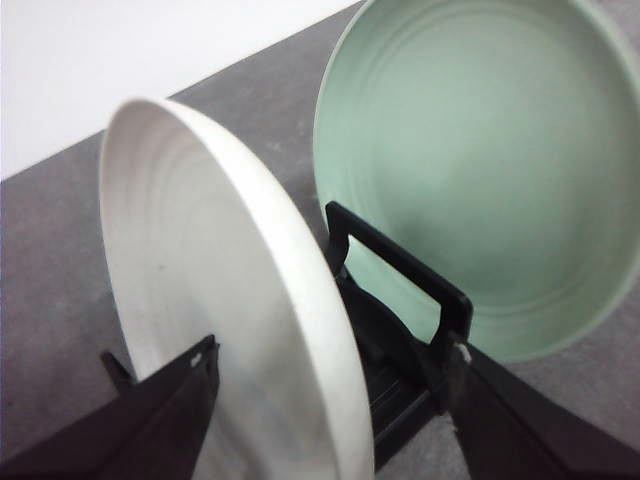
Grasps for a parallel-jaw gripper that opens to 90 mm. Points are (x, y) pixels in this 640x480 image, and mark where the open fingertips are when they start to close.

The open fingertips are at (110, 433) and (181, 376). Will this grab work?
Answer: Yes

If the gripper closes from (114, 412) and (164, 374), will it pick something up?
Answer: Yes

